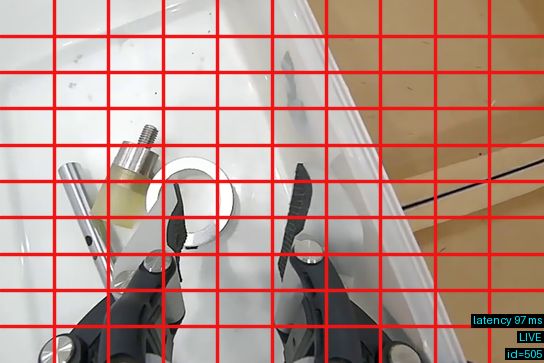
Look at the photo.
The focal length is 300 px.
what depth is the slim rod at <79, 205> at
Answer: Approx. 18.3 cm.
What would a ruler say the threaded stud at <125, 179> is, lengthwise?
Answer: Approx. 6.0 cm.
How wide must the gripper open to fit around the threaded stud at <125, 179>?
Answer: Approx. 2.3 cm.
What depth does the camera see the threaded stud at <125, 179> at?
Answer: Approx. 16.7 cm.
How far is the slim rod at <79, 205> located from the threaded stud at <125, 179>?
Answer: Approx. 4.0 cm.
